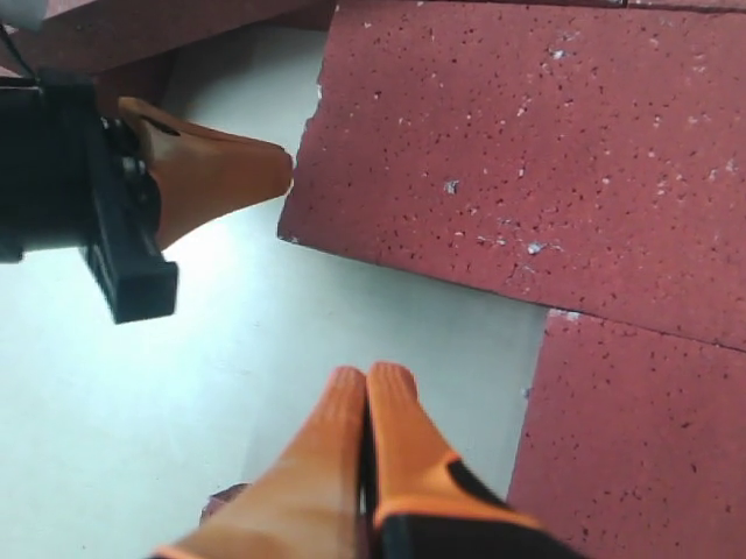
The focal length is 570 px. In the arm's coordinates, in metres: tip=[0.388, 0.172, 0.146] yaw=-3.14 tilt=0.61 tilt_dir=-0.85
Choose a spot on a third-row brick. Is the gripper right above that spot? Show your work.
Third-row brick: pixel (635, 448)
Spot straight below the gripper: (508, 356)
Gap right in the image ≈ 0.052 m
Gap up in the image ≈ -0.026 m
Image right, in the arm's axes = (cos(yaw), sin(yaw)) = (cos(-3.14), sin(-3.14)) = (-1.000, -0.002)
Image up, in the arm's axes = (-sin(yaw), cos(yaw)) = (0.002, -1.000)
Move = gap right × image right + gap up × image up = 0.052 × (-1.000, -0.002) + (-0.026) × (0.002, -1.000) = (-0.052, 0.026) m
Target = tip + move = (0.388, 0.172) + (-0.052, 0.026) = (0.336, 0.198) m
Distance to move = √((-0.052)² + 0.026²) = 0.058 m
Lined up (within 0.02 m)? 0.058 ≥ 0.02, so no
